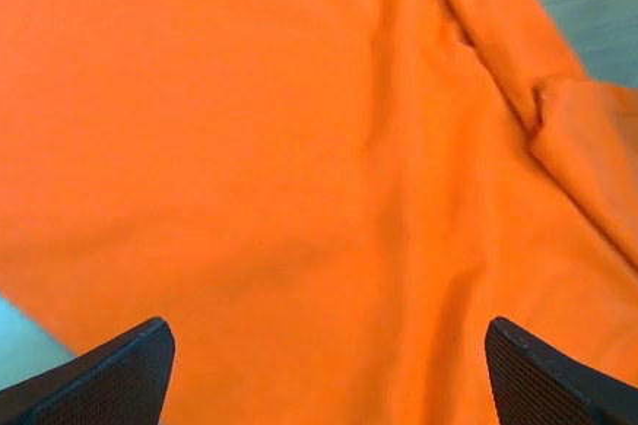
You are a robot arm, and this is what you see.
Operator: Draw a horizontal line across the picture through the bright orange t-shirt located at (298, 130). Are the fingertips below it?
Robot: Yes.
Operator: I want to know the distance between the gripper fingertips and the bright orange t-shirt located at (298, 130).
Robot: 0.184 metres.
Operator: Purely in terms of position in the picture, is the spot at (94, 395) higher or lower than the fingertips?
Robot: Lower.
